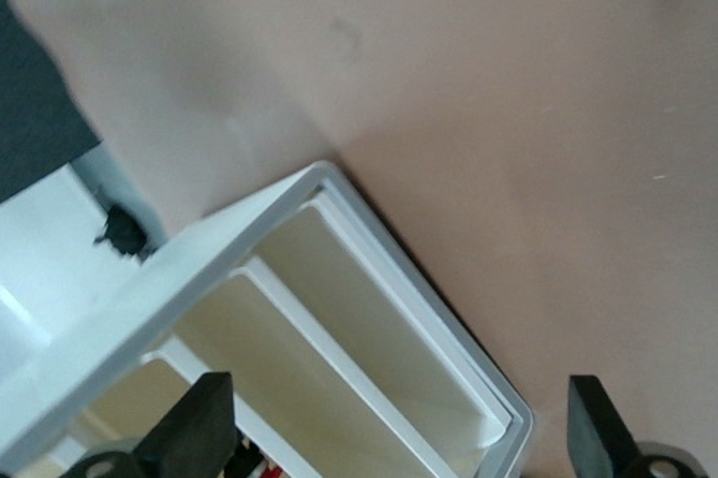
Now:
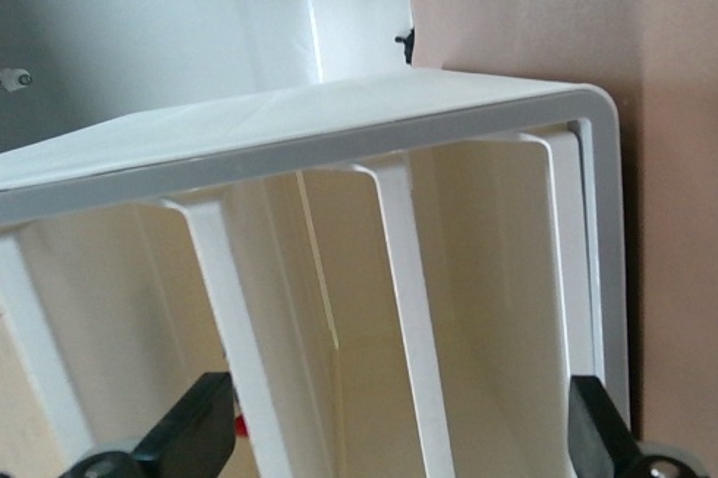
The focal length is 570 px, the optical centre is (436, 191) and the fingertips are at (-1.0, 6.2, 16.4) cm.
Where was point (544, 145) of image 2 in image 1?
[313, 205]
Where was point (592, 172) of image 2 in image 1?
[348, 205]
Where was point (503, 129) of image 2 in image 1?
[287, 211]
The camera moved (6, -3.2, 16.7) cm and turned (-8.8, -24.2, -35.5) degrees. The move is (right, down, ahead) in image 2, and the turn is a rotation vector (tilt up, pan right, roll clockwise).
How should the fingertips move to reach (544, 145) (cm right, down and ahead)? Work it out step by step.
Match in image 1: (313, 205)
Lens distortion: small
Corrected for the turn = (313, 205) rotated by (8.8, 24.2, 35.5) degrees = (585, 120)
Disparity in x = 585 − 544 = 41 px
Pixels from centre = 585 − 436 = 149 px
Depth = (focal length × move right − pixels from centre × move ahead) / disparity = (570 × 6 − 149 × 16.7) / 41 = (3420 − 2488.3) / 41 = 931.7 / 41 = 22.7 cm
Right of the camera = (x − centre x) × depth / focal length = (544 − 436) × 22.7 / 570 = 4.3 cm
Down from the camera = (y − centre y) × depth / focal length = (145 − 191) × 22.7 / 570 = -1.8 cm
Offset = (right, down, depth) − fingertips = (4.3, -1.8, 22.7) − (-1.0, 6.2, 16.4) = (5.3, -8.0, 6.3) cm
Between the fingers? no
